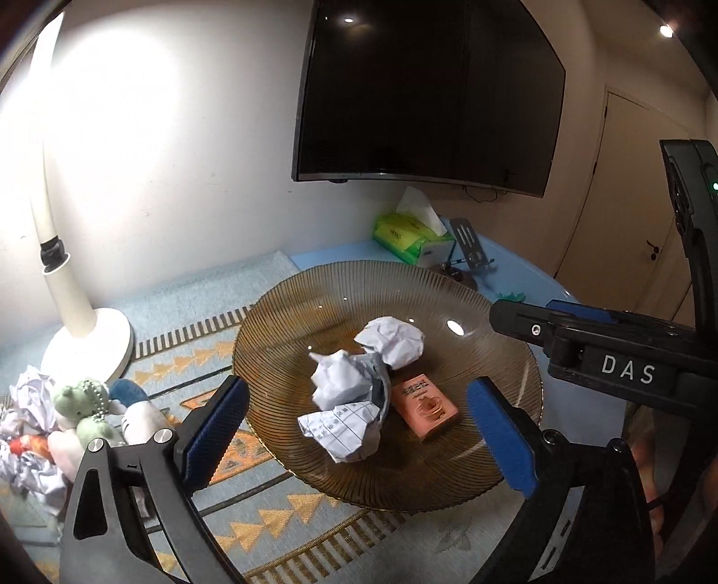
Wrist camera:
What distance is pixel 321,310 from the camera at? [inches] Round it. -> ~12in
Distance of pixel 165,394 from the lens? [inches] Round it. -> ~8in
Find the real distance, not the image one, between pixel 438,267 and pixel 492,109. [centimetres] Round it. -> ~34cm
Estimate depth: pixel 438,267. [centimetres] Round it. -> ~49cm
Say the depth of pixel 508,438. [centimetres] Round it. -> ~7cm
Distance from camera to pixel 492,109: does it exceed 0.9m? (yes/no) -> No
